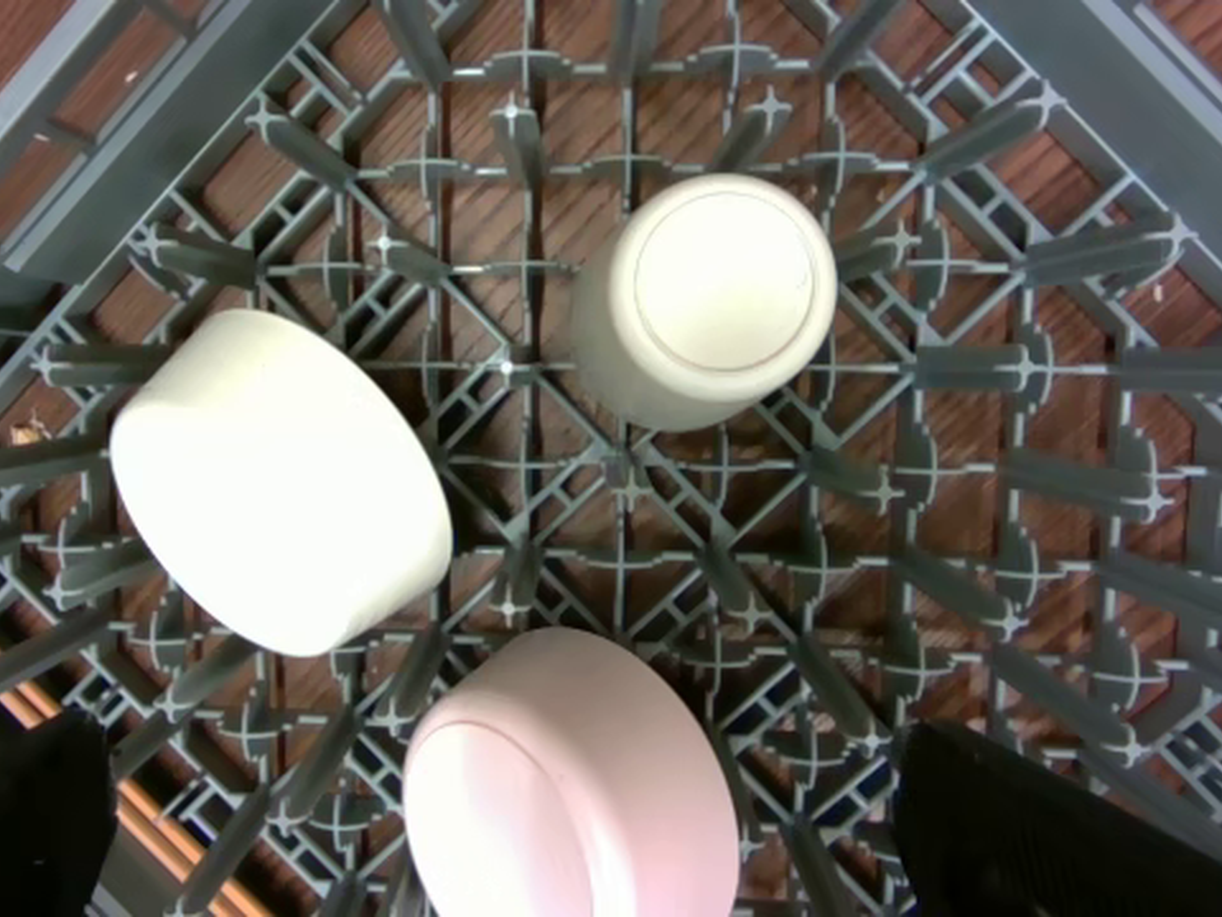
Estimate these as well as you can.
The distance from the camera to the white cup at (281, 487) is 0.232 m.
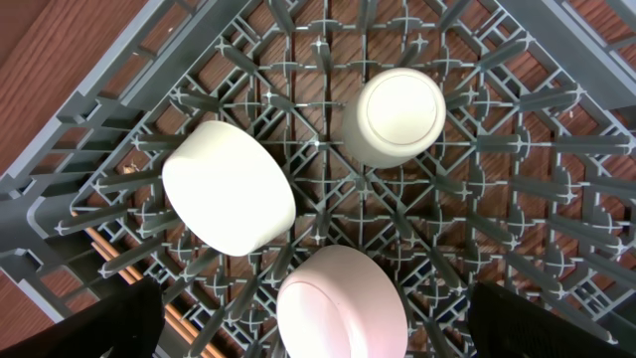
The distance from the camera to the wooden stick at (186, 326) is 0.353 m.
